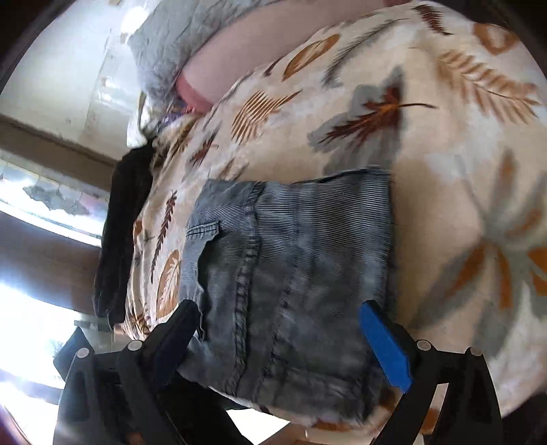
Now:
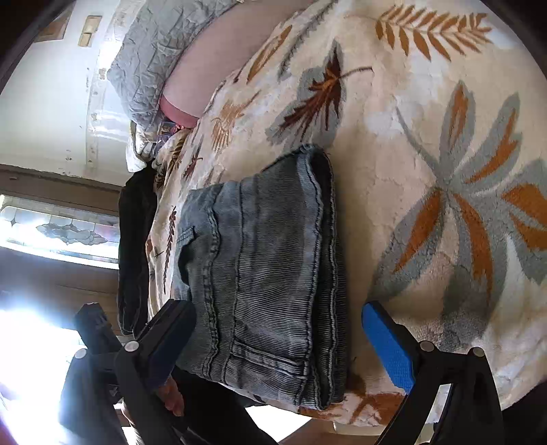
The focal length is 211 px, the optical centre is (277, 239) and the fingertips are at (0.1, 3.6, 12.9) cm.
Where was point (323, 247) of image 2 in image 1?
[389, 276]
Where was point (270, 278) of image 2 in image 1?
[326, 299]
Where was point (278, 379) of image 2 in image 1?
[325, 399]
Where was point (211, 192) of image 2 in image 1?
[249, 189]
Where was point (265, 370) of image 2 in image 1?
[309, 390]
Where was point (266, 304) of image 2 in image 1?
[320, 324]
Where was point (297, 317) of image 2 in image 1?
[356, 341]
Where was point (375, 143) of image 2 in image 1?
[435, 183]
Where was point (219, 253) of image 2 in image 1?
[259, 260]
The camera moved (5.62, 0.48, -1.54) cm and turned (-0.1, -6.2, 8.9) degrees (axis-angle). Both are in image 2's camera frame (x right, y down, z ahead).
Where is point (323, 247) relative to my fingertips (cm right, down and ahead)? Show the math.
Same point in image 1: (389, 276)
Lens distortion: too large to triangulate
Depth ≈ 12.7 cm
Right of the camera = (x − centre x) × depth / focal length = (323 − 277) × 12.7 / 211 = 2.8 cm
Down from the camera = (y − centre y) × depth / focal length = (247 − 239) × 12.7 / 211 = 0.5 cm
From the fingertips = (right, down, depth) − fingertips = (2.8, 0.5, 12.7) − (0.1, 3.6, 12.9) = (2.7, -3.1, -0.2) cm
Would the fingertips close on that exact spot? no
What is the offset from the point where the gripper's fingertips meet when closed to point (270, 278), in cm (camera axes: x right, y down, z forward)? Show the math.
Same point in image 1: (326, 299)
Lens distortion: small
Corrected for the turn = (326, 299) rotated by (0.1, 6.2, -8.9) degrees = (360, 290)
Disparity in x = 360 − 270 = 90 px
Pixels from centre = 360 − 277 = 83 px
Depth = (focal length × move right − pixels from centre × move ahead) / disparity = (211 × 5.62 − 83 × (-1.54)) / 90 = (1185.82 − (-127.82)) / 90 = 1313.64 / 90 = 14.6 cm
Right of the camera = (x − centre x) × depth / focal length = (270 − 277) × 14.6 / 211 = -0.5 cm
Down from the camera = (y − centre y) × depth / focal length = (278 − 239) × 14.6 / 211 = 2.7 cm
From the fingertips = (right, down, depth) − fingertips = (-0.5, 2.7, 14.6) − (0.1, 3.6, 12.9) = (-0.6, -0.9, 1.7) cm
Would the fingertips close on that exact spot? no
